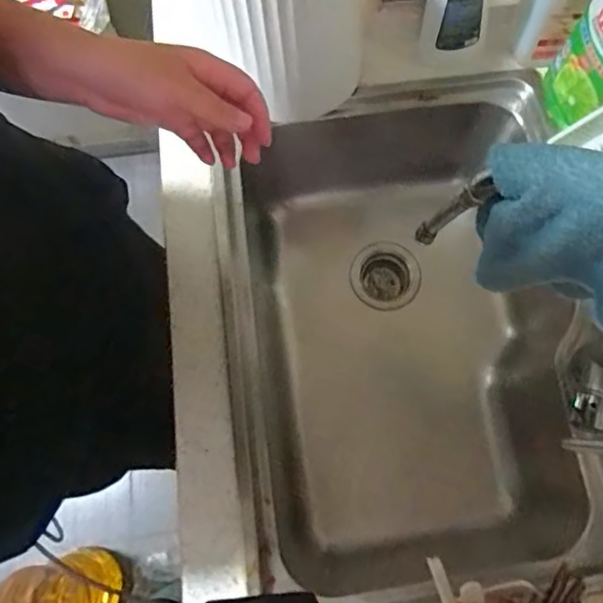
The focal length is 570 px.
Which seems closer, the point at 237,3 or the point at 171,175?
the point at 237,3

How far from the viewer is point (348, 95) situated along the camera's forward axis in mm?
714

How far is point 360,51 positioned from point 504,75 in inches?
7.59

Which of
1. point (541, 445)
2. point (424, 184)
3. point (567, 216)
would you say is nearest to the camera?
point (567, 216)

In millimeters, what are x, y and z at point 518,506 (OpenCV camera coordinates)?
(277, 259, 729)

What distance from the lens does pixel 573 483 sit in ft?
2.32

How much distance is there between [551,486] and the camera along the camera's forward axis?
0.72m

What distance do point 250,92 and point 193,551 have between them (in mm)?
445

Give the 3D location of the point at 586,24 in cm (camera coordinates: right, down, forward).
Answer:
(31.2, -30.3, 57.7)

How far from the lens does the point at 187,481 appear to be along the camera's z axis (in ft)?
2.02

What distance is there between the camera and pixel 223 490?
60.7 cm

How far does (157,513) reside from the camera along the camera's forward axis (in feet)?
4.18

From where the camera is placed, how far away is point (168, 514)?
1.26 m

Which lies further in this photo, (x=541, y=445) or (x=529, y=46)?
(x=541, y=445)

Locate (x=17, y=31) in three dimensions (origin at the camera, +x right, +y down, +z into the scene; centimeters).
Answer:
(-17.9, -17.2, 36.8)

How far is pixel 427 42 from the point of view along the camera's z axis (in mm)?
693

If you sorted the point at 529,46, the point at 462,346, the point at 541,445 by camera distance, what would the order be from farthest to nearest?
the point at 462,346 > the point at 541,445 > the point at 529,46

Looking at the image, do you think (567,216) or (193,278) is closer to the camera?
(567,216)

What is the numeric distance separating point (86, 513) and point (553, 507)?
0.96 m

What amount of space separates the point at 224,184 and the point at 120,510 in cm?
86.4

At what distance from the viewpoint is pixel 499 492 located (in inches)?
29.57

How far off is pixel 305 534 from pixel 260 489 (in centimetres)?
16.4

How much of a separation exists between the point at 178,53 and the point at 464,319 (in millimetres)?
698
